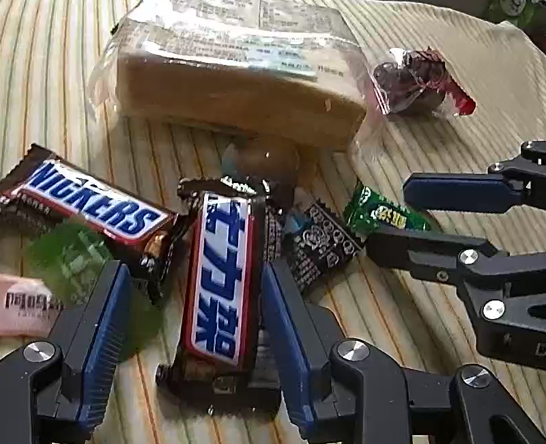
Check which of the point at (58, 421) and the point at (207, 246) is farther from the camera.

The more distant is the point at (207, 246).

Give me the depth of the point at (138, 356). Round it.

Maybe 13 centimeters.

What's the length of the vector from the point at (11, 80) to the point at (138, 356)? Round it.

approx 15 centimeters

